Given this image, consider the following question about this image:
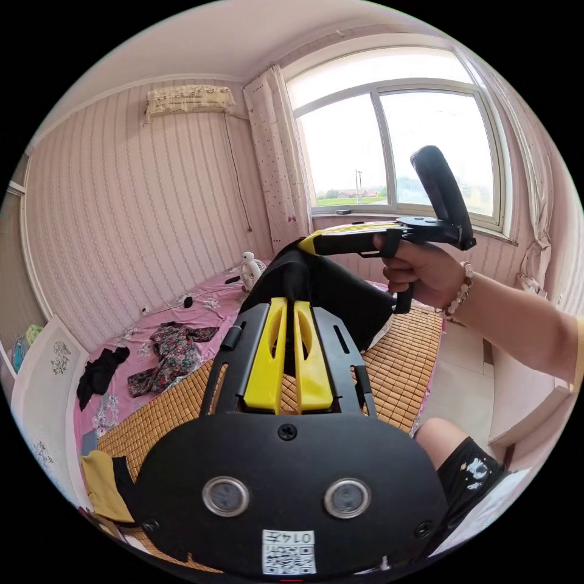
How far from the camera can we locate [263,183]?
199.5 centimetres

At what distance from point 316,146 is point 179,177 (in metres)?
1.610

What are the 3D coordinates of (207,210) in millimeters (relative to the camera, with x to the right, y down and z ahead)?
(-994, -1010, 1674)

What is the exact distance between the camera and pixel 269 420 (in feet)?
0.164

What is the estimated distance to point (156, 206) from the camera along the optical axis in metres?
1.228

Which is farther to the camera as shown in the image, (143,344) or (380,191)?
(380,191)

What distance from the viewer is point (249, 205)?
6.715 ft

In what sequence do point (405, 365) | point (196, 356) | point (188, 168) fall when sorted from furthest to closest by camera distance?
1. point (188, 168)
2. point (196, 356)
3. point (405, 365)

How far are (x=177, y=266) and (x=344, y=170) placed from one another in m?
2.169

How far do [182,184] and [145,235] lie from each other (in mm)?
651

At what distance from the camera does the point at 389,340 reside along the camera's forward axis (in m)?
0.738

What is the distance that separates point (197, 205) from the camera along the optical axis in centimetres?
156.1

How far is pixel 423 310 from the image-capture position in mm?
841

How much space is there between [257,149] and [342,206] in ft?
4.534

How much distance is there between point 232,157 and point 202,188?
0.578m

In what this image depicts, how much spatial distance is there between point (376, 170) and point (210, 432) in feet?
6.949

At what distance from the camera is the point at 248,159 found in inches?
69.61

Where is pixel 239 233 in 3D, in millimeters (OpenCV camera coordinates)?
(-715, -847, 2105)

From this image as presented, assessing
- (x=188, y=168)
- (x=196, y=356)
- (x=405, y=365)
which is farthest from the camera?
(x=188, y=168)

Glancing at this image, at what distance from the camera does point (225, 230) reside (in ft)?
6.378

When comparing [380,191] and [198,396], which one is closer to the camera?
[198,396]

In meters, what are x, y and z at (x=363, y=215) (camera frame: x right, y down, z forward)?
(0.706, -0.840, 1.549)

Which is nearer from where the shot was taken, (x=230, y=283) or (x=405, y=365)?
(x=405, y=365)
